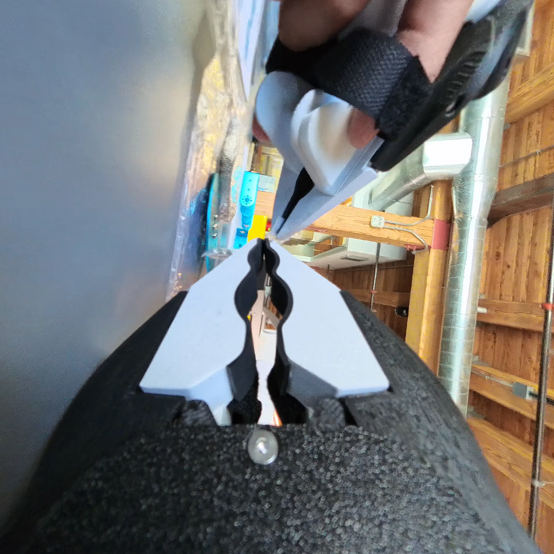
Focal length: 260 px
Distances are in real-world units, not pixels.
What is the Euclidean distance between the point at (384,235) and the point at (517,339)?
1575 mm
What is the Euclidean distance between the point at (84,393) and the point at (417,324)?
3409 mm
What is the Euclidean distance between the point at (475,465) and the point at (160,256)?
113 mm
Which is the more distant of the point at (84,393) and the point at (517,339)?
the point at (517,339)
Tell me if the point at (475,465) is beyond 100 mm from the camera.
no
